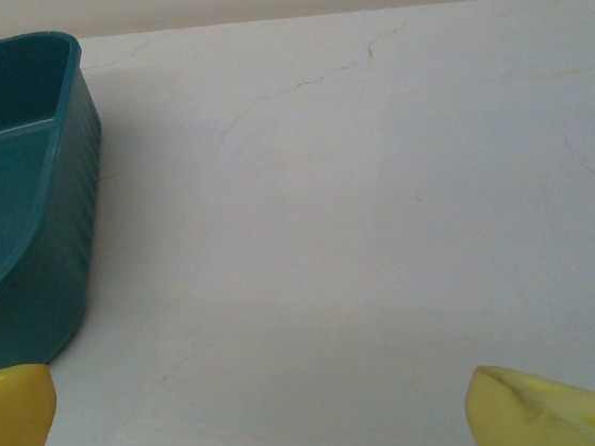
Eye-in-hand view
- If the end effector should aim straight at the dark teal oblong plastic tray near (9,124), what in-plane move is needed in cm?
= left 19.3, then up 0.7
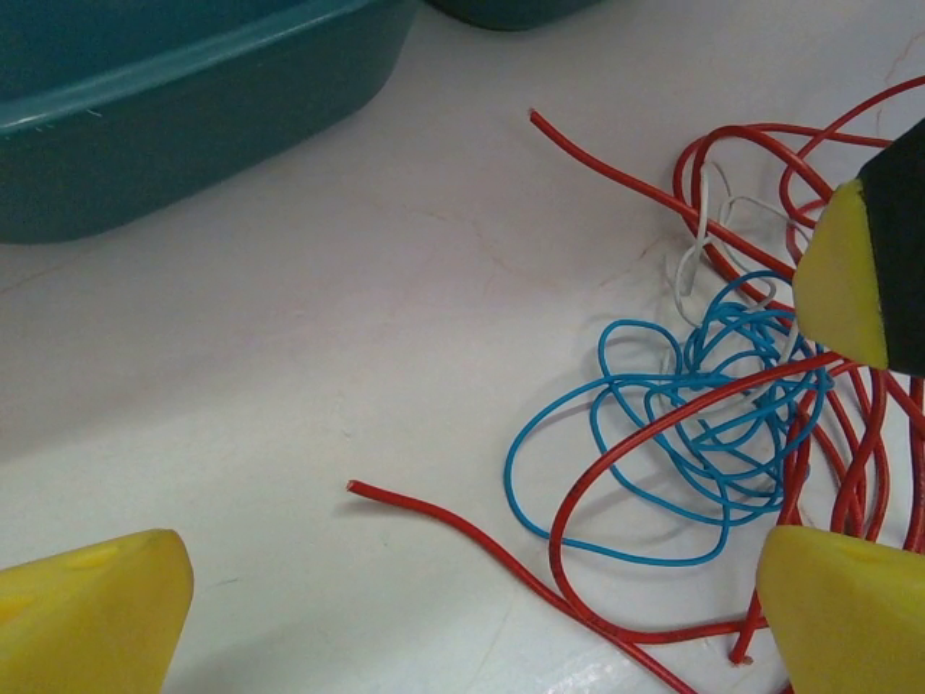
- If the end effector should aim straight at the dark teal oblong plastic tray near (136,101), what in-plane move is needed in cm?
= left 5.6, then up 6.8
